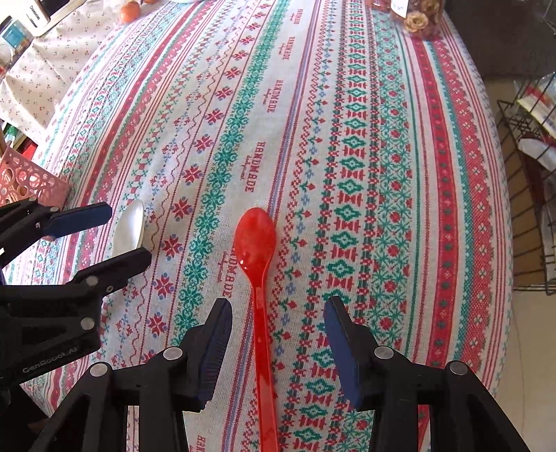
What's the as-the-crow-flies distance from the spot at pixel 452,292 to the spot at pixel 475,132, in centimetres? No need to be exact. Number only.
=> 13
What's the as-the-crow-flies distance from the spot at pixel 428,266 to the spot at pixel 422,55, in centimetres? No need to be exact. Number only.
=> 22
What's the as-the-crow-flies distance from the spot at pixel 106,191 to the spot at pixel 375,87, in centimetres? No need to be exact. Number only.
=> 26
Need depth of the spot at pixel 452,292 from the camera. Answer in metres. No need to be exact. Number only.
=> 0.13
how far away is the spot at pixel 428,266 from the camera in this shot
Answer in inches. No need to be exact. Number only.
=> 5
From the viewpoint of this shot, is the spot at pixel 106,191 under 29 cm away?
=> Yes
